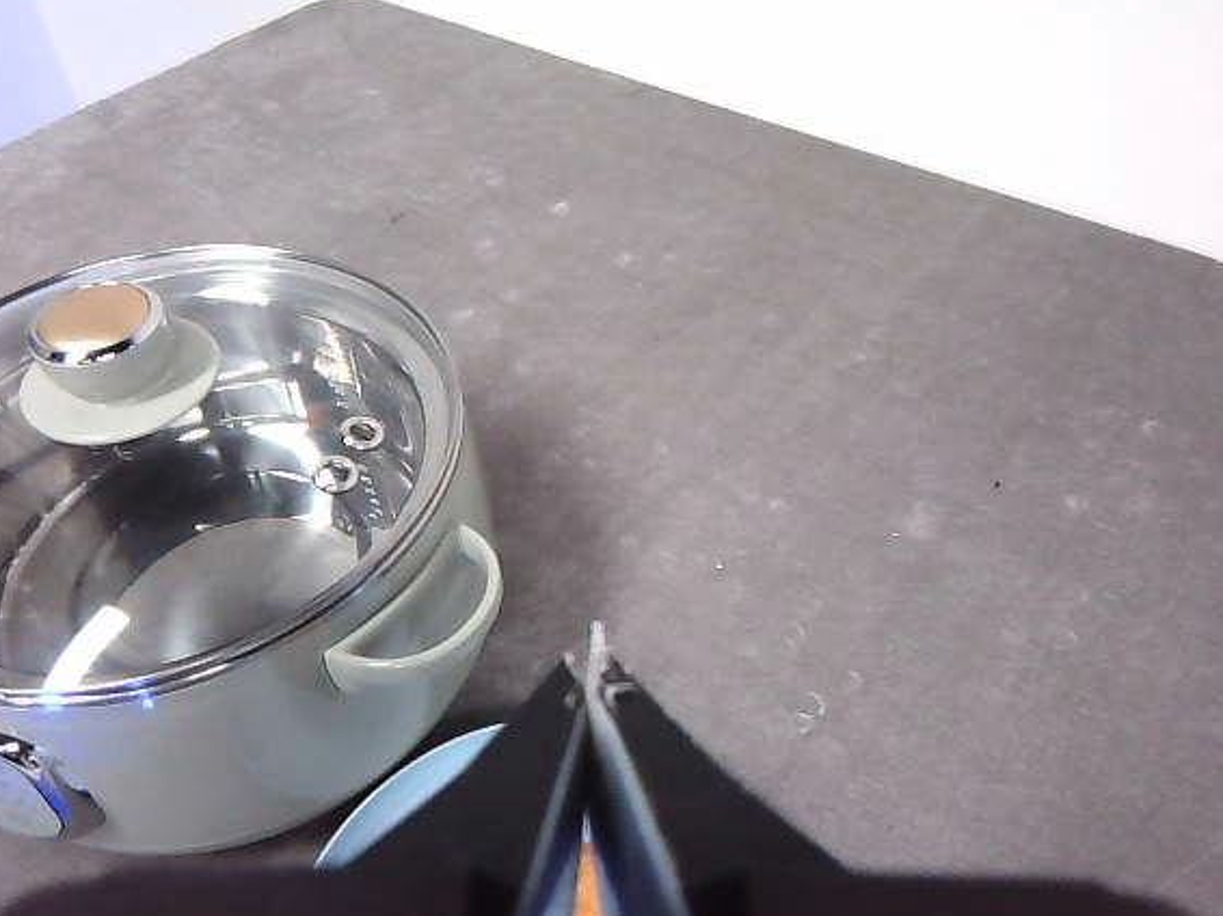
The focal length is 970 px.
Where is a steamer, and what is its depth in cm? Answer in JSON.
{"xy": [260, 724], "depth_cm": 33.0}
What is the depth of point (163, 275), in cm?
43.1
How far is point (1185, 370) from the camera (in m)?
0.593
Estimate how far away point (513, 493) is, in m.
0.537
